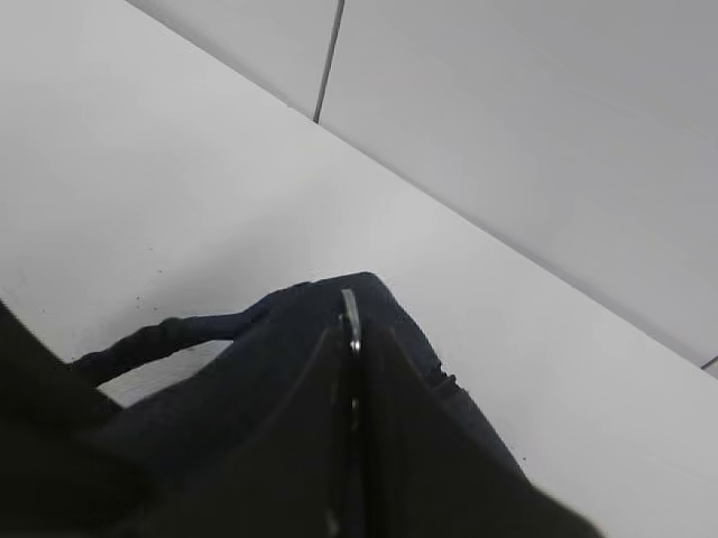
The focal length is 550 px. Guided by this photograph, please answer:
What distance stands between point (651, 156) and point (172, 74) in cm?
42.4

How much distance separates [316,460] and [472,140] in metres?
0.403

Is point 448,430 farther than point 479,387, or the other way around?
point 479,387

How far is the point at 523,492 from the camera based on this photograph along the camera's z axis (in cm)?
6.4

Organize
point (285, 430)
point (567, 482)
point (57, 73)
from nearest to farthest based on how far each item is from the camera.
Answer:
point (285, 430) < point (567, 482) < point (57, 73)

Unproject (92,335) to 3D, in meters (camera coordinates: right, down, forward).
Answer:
(-0.173, 0.056, 0.356)

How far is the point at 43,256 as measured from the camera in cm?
38.3

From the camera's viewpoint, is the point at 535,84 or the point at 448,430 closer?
the point at 448,430

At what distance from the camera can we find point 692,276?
40.9 centimetres

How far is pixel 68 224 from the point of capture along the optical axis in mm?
403

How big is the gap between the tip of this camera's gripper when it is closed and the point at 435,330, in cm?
29.9

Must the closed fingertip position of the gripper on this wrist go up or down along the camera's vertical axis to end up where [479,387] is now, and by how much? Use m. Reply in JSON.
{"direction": "down", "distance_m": 0.073}

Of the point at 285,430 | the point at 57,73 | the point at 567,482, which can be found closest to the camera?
the point at 285,430

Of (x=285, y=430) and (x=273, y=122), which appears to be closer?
(x=285, y=430)

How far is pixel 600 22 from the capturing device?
340mm

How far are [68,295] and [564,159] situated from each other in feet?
1.183

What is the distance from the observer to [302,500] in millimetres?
62

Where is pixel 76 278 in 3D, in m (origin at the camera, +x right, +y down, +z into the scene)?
(-0.194, 0.020, 0.378)

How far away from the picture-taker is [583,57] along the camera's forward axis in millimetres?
359

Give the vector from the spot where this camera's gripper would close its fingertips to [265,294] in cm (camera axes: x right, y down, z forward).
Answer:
(-6.9, 0.8, 28.1)

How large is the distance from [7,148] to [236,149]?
175 millimetres

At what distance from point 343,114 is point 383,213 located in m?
0.104

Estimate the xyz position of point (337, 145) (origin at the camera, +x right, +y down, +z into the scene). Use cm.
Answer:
(-2.3, -9.8, 52.2)

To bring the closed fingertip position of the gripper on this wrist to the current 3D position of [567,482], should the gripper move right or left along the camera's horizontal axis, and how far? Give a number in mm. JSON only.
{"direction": "right", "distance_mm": 134}

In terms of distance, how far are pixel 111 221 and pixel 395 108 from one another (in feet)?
0.801

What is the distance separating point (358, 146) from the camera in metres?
0.522

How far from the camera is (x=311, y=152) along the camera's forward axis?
0.507 m
